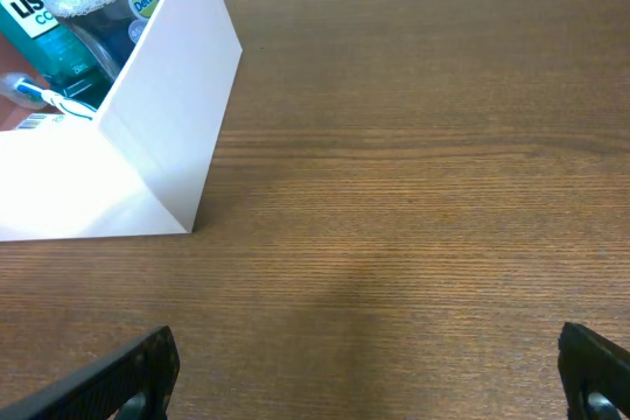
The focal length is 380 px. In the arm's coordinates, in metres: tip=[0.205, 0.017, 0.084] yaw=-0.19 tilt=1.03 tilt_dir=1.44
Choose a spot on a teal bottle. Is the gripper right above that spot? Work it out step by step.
Teal bottle: pixel (47, 42)
Where the gripper would land: (376, 400)
Offset right in the image ~ -0.210 m
Offset up in the image ~ 0.203 m
Image right, in the arm's axes = (cos(yaw), sin(yaw)) = (cos(-0.19), sin(-0.19)) = (0.982, -0.189)
Image up, in the arm's axes = (-sin(yaw), cos(yaw)) = (0.189, 0.982)
Move = offset right * image right + offset up * image up = -0.210 * (0.982, -0.189) + 0.203 * (0.189, 0.982) = (-0.168, 0.239) m
Target = tip + move = (0.205, 0.017) + (-0.168, 0.239) = (0.037, 0.256) m
Distance to move = sqrt((-0.168)**2 + 0.239**2) = 0.292 m
Lined up (within 0.02 m)? 0.292 >= 0.02, so no
